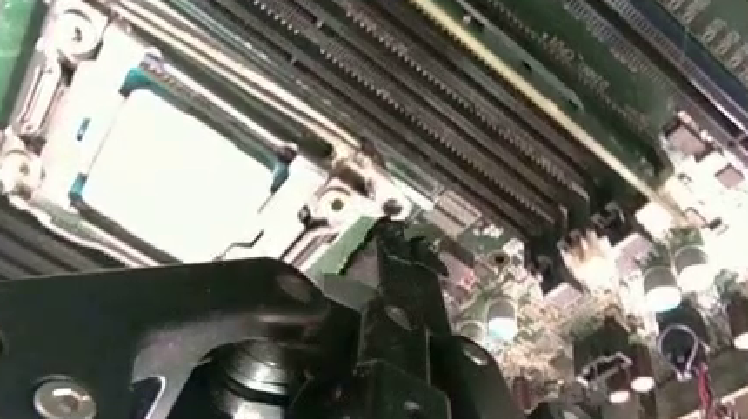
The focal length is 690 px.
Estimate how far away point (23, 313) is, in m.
0.077
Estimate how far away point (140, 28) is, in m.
0.148
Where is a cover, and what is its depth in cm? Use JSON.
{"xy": [298, 186], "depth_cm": 16.7}
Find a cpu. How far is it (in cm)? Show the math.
Pixel: (167, 169)
Opposite edges: (105, 140), (246, 226)
Size in pixels = sqrt((246 - 105)**2 + (226 - 140)**2) = 165 px
Actual size ~ 4.0 cm
Depth = focal length * actual size / size in pixels = 690 * 4.0 / 165 = 16.7 cm
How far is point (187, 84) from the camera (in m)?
0.154
